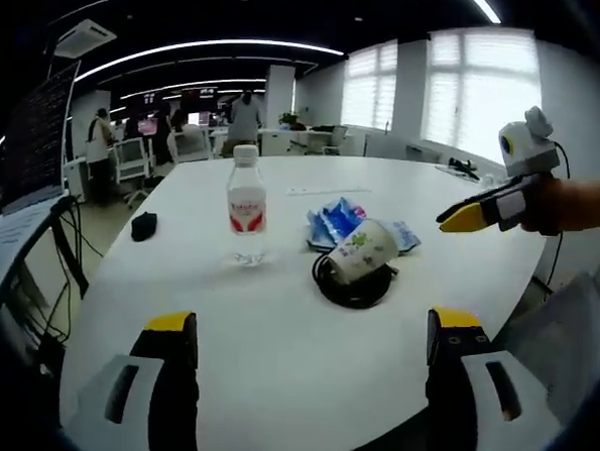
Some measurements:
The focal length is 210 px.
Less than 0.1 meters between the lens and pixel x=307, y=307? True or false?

false

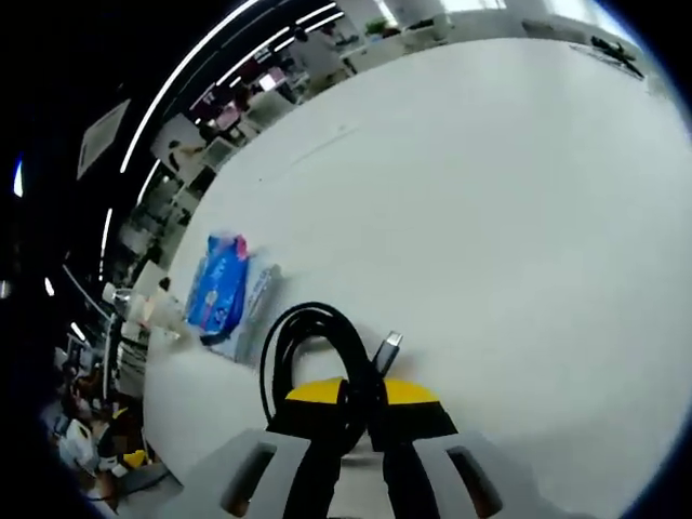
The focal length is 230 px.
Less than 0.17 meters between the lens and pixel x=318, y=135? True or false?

false

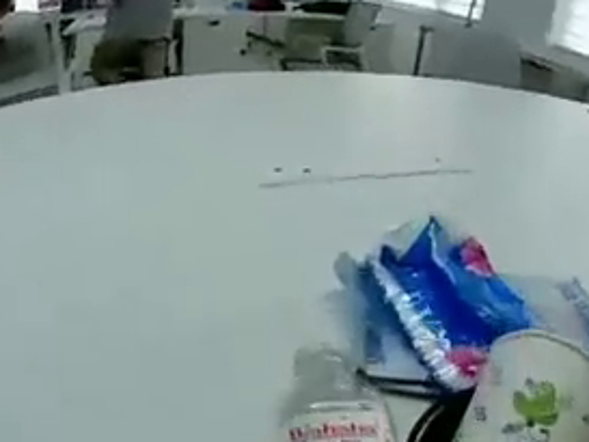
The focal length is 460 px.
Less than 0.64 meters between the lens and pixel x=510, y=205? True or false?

true

